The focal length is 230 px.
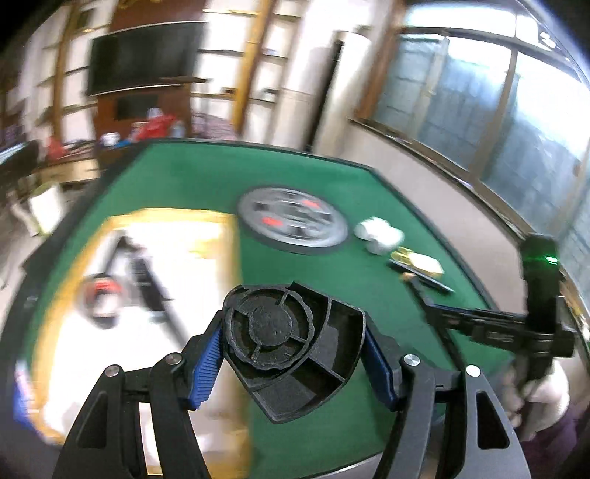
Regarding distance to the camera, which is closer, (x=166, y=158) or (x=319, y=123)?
(x=166, y=158)

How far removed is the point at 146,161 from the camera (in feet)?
1.517

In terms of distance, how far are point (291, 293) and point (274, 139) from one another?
2.435 m

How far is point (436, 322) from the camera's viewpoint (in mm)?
191

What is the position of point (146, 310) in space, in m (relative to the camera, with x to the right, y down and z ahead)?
(-0.143, 0.055, 0.186)

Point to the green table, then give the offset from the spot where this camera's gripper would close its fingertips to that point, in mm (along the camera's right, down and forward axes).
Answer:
(207, 184), offset (-172, -178, 295)

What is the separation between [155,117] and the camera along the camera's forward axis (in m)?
1.423

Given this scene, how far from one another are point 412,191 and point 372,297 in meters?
1.346

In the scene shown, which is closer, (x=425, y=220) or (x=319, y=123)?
(x=425, y=220)

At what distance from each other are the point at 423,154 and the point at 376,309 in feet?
4.910

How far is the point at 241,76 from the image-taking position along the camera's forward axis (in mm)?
1582

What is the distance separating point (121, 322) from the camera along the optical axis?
165 mm

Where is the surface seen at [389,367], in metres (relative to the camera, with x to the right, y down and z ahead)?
(0.035, 0.040, 0.068)

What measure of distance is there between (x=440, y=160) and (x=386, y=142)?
20.24 inches

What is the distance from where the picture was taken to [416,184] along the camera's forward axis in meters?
1.300

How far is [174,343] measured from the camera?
0.177m

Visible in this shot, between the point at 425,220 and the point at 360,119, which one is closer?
the point at 425,220

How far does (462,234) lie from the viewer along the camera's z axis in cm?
99.6
